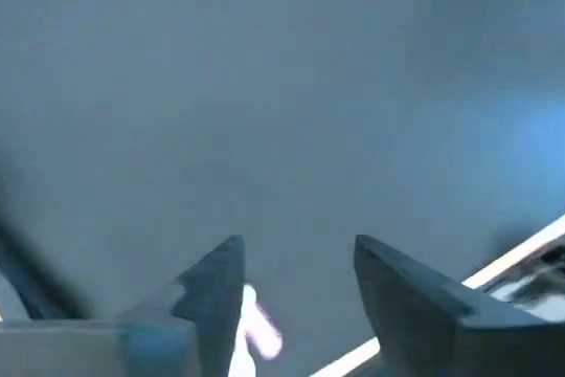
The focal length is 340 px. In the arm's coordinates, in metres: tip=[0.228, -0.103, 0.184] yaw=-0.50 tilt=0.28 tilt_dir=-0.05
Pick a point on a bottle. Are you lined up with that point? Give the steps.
Bottle: pixel (262, 327)
Spot straight below the gripper: (223, 166)
Offset right in the picture ≈ 0.031 m
Offset up in the picture ≈ -0.153 m
Picture right, in the arm's axes = (cos(yaw), sin(yaw)) = (cos(-0.50), sin(-0.50)) = (0.878, -0.479)
Picture up, in the arm's axes = (-sin(yaw), cos(yaw)) = (0.479, 0.878)
Move = offset right * picture right + offset up * picture up = 0.031 * (0.878, -0.479) + (-0.153) * (0.479, 0.878) = (-0.046, -0.149) m
Target = tip + move = (0.228, -0.103) + (-0.046, -0.149) = (0.182, -0.252) m
Length of the move = sqrt((-0.046)^2 + (-0.149)^2) = 0.156 m
Lined up (within 0.02 m)? 0.156 >= 0.02, so no
